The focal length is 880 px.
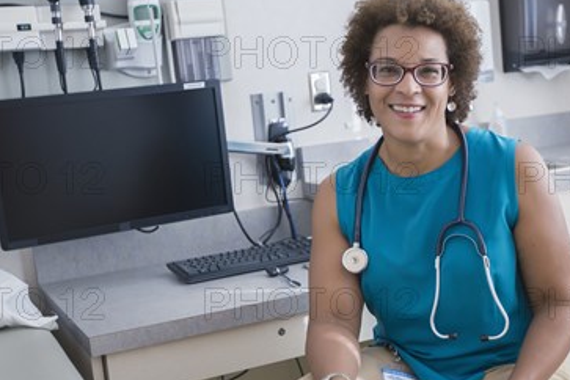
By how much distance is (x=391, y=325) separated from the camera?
1721mm

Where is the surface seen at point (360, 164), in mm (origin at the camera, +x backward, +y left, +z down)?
(-1773, -152, -52)

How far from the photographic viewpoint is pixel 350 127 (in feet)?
8.62

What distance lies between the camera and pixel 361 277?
1.71 m

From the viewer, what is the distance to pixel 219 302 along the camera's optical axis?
188cm

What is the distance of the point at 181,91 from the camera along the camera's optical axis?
7.09 feet

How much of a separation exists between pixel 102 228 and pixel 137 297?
0.67ft

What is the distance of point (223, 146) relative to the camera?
2.21 meters

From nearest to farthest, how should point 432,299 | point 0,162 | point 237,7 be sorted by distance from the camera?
point 432,299
point 0,162
point 237,7

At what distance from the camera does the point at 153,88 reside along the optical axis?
2.13 m

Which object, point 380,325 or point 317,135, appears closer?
point 380,325

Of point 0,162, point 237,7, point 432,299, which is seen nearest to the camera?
point 432,299

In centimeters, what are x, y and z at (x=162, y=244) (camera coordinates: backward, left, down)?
(-239, 33, 15)

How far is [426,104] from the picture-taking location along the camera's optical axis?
167 cm

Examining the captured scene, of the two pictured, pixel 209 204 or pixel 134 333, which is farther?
pixel 209 204

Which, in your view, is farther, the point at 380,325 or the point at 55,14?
the point at 55,14

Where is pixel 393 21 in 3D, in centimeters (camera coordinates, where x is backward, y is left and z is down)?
(-169, -21, -32)

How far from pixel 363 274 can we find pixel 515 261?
0.29 m

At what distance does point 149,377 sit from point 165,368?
0.04 meters

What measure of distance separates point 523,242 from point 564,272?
92 millimetres

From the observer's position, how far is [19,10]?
2155 mm

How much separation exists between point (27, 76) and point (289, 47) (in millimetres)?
720

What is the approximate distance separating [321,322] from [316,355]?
0.08 m
